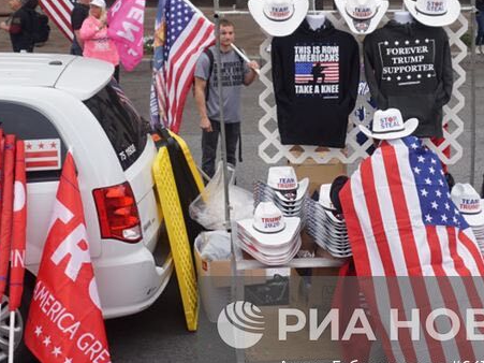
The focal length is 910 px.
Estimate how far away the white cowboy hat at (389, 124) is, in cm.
484.8
